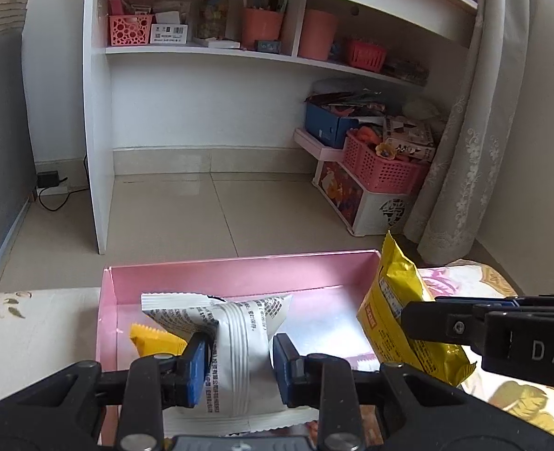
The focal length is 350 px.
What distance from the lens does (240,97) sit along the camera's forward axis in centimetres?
106.1

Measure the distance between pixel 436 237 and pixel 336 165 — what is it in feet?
1.317

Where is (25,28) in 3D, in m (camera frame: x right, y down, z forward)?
(-0.652, -0.565, 0.643)

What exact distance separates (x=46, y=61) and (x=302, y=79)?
789mm

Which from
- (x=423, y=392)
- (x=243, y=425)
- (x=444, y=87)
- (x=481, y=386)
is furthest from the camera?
(x=444, y=87)

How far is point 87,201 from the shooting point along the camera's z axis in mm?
911

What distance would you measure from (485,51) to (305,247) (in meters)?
0.702

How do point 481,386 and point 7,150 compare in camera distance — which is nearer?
point 481,386

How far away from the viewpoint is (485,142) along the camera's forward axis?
74.2cm

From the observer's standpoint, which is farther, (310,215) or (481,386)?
(310,215)

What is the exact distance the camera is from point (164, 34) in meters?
0.757

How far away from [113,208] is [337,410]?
976mm

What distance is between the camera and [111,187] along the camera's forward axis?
94.4cm

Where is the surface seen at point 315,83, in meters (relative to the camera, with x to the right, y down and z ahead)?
(0.138, -0.477, 1.098)

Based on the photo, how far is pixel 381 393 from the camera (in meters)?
0.086

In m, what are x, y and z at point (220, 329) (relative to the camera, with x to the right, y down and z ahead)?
(-0.022, 0.041, 0.133)

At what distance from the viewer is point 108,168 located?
34.60 inches

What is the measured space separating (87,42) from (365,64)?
75.5cm

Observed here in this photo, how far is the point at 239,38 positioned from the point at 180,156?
1.443ft

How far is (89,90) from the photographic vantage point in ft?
1.796

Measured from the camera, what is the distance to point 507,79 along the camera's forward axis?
2.212ft

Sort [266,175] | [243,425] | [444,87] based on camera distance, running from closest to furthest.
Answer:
[243,425]
[444,87]
[266,175]

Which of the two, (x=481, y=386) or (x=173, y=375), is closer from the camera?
(x=173, y=375)
